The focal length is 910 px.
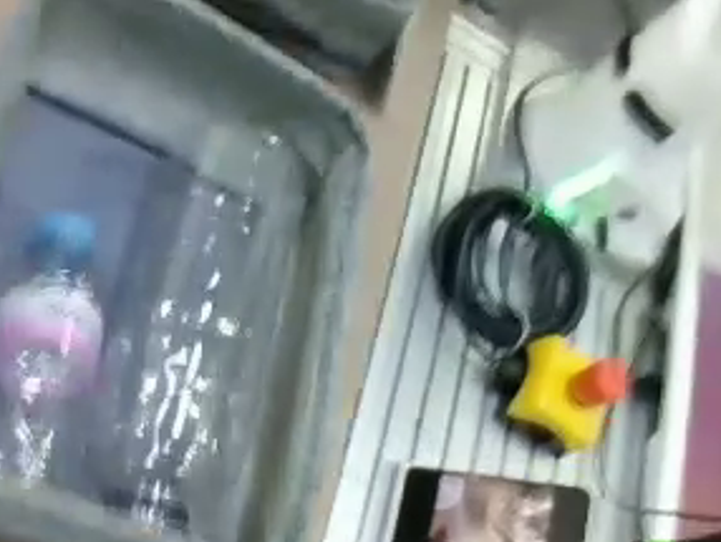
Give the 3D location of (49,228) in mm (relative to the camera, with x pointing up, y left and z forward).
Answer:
(24, 164, 466)

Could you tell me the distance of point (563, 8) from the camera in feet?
7.151

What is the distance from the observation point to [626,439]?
863 millimetres

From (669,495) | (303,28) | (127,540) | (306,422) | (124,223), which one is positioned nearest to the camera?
(127,540)

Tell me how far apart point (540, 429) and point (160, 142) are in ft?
1.491

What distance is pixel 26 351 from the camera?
0.405 meters

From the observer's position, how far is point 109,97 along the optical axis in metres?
0.522

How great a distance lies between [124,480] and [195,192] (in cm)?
18.7

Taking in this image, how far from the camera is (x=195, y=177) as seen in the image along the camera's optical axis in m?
0.549

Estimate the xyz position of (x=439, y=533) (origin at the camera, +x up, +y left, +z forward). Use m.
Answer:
(-0.199, -0.062, 0.678)

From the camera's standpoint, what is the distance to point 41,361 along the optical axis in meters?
0.406

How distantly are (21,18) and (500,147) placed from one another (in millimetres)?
590

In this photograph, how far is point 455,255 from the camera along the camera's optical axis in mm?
819

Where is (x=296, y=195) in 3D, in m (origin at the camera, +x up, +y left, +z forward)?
(0.046, 0.039, 0.553)

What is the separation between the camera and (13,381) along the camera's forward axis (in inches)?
15.84

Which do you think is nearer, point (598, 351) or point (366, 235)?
point (366, 235)

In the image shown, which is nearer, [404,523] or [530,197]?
[404,523]

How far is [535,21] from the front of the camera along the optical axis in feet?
7.029

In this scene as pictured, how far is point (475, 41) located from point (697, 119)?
27.4cm

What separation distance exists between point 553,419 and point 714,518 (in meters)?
0.203

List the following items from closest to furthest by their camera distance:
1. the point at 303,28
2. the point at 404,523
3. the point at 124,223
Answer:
the point at 124,223
the point at 303,28
the point at 404,523

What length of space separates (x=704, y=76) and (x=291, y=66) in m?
0.414

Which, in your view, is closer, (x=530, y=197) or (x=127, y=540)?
(x=127, y=540)
